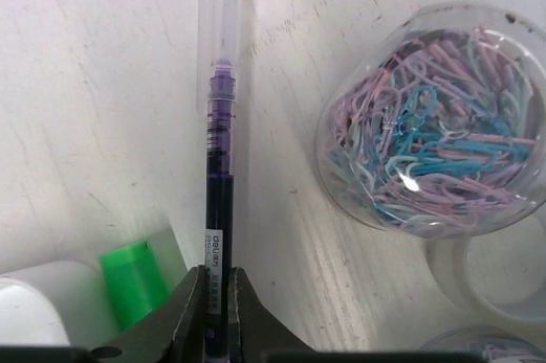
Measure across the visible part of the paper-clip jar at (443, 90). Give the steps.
Real size: about 5.9 cm
Endpoints: (443, 4), (443, 237)
Apparent size = 237 - 4 = 233 px
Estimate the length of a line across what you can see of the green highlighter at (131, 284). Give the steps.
Real size: about 2.0 cm
Endpoints: (107, 294), (161, 274)
Apparent size = sqrt((161 - 107)^2 + (294 - 274)^2) = 58 px
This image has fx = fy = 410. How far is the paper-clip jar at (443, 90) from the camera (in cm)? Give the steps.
Depth = focal length * real size / apparent size = 410 * 5.9 / 233 = 10.4 cm
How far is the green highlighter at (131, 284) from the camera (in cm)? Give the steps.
Depth = focal length * real size / apparent size = 410 * 2.0 / 58 = 14.1 cm
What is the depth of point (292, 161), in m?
0.154
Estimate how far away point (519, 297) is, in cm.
15.2
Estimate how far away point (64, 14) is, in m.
0.156
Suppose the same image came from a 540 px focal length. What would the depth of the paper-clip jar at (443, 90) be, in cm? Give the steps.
Depth = focal length * real size / apparent size = 540 * 5.9 / 233 = 13.7 cm
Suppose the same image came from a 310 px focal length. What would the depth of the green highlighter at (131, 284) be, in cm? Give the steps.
Depth = focal length * real size / apparent size = 310 * 2.0 / 58 = 10.7 cm
